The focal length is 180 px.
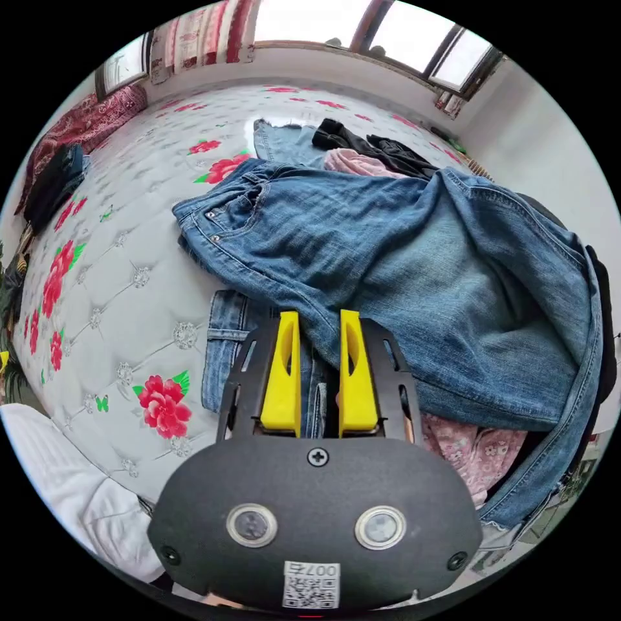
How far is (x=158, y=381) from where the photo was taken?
0.14 meters

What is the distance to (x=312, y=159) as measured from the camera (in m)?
0.29

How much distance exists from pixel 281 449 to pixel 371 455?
0.03 metres

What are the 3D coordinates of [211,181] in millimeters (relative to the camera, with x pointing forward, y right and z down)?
(251, -184, -252)

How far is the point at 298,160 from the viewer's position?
0.963ft

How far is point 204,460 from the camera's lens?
0.04m

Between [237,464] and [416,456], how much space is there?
54 millimetres

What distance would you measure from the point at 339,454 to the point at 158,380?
0.657ft

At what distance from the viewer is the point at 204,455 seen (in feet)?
0.14

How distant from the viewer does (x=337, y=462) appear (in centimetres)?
4.2

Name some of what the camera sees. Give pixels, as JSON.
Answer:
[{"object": "blue jeans", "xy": [402, 258]}, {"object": "black garment", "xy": [381, 145]}]

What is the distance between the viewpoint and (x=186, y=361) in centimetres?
15.7

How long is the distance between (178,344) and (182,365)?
23mm

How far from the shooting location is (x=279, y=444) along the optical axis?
0.155 feet

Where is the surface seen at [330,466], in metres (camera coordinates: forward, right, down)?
(0.042, 0.005, 0.042)
